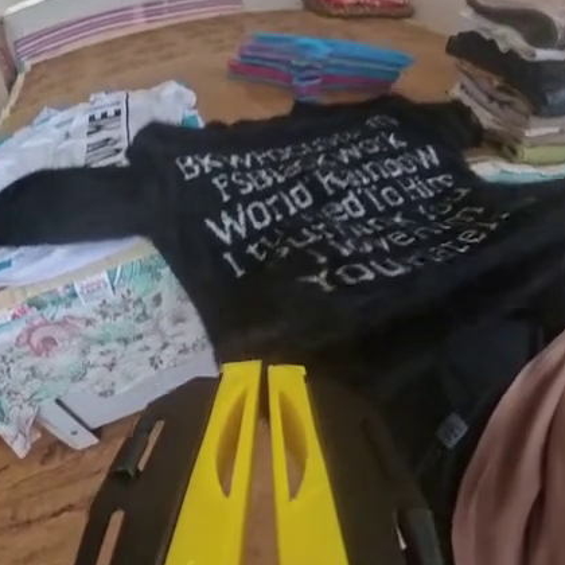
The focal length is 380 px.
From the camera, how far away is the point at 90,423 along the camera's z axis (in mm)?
861

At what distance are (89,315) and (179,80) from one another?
3.022 ft

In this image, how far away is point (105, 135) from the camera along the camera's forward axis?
857mm

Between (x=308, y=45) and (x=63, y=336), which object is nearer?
(x=63, y=336)

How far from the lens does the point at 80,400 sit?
76.3 centimetres

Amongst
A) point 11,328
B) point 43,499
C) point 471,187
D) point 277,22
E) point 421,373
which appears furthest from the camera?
point 277,22

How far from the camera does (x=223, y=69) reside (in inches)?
47.22

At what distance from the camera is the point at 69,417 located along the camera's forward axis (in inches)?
30.65

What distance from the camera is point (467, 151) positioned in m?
0.812

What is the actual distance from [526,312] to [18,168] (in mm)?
1032

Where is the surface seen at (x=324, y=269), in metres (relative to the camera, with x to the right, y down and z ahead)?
(0.049, -0.016, 0.439)

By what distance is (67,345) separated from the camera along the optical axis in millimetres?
588

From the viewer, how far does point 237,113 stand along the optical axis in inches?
35.55

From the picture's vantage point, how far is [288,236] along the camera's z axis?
53.1 centimetres

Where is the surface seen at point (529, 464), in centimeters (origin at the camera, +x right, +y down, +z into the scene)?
(17.8, 12.0, 21.5)

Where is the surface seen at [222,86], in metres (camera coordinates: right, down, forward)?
(-0.169, -0.585, 1.061)

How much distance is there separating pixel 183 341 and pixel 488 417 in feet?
1.930

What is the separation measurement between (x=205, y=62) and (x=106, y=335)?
1124 millimetres

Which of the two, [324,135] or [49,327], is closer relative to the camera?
[49,327]

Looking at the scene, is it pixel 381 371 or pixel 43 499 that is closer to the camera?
pixel 381 371

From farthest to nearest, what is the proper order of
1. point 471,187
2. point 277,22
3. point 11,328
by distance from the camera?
point 277,22
point 471,187
point 11,328

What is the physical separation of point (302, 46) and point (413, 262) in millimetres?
735

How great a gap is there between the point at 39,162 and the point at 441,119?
90.8cm
